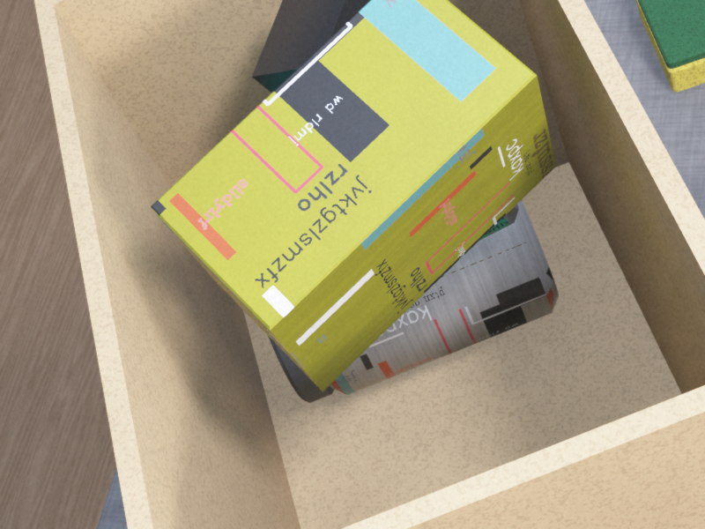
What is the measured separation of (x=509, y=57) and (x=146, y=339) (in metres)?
0.166

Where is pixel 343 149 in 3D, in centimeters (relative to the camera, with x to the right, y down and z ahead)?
(-0.3, -3.9, 52.4)

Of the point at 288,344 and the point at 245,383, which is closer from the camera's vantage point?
the point at 288,344

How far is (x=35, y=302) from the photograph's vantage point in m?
1.746

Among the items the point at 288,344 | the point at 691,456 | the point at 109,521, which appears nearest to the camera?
the point at 691,456

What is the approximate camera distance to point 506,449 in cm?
70.1

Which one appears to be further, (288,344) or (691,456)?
(288,344)

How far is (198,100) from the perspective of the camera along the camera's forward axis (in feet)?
2.281

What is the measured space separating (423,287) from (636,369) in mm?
166

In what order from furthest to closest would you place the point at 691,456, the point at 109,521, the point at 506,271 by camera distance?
1. the point at 109,521
2. the point at 506,271
3. the point at 691,456

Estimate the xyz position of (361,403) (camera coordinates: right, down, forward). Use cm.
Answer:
(0.4, 6.7, 74.0)

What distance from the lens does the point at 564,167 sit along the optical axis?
0.787 metres

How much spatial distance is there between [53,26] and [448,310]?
0.212 m

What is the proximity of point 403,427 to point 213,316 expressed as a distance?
104 millimetres

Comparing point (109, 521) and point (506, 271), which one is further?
point (109, 521)

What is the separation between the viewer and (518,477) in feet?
1.449

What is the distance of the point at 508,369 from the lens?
2.380 feet

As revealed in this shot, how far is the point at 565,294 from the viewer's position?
2.430 ft

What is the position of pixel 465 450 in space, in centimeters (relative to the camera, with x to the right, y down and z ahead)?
(5.2, 8.6, 70.7)

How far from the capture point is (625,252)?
684 millimetres

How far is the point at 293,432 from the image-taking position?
742 mm

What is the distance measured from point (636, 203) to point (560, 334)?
174 millimetres

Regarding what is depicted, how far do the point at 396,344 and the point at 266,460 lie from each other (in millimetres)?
79
